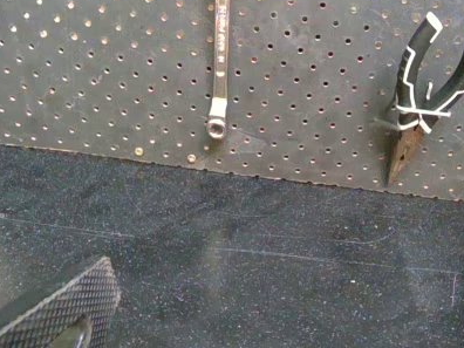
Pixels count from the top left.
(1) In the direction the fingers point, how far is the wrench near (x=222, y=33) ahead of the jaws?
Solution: 25.6 centimeters
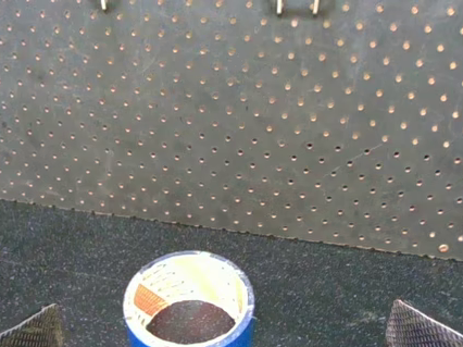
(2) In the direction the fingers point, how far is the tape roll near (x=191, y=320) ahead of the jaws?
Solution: 10.9 centimeters
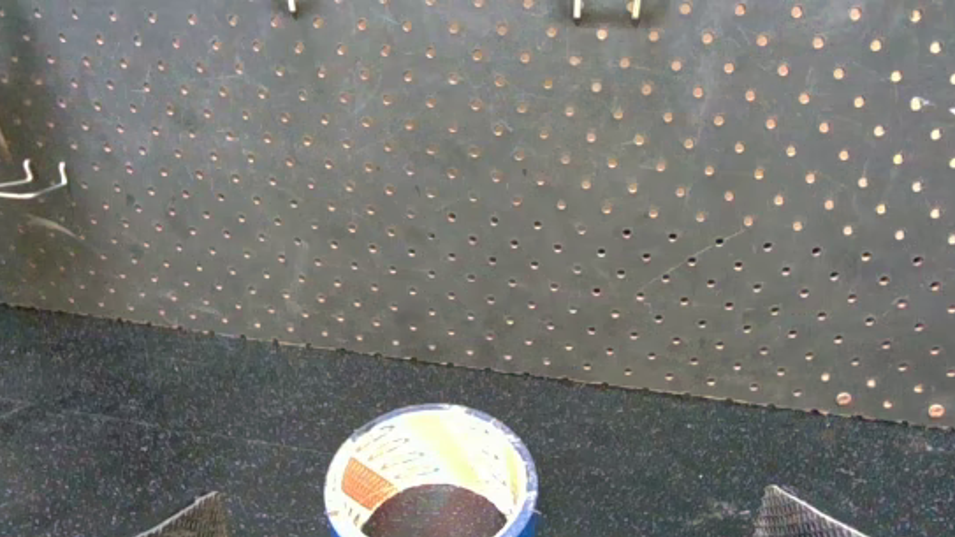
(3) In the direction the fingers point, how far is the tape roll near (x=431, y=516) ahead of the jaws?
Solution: 10.8 centimeters
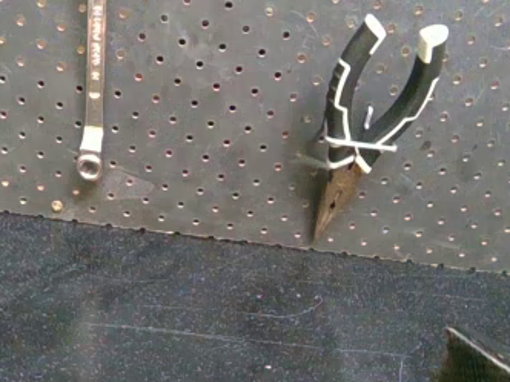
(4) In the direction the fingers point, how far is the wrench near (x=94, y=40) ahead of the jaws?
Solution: 25.5 centimeters
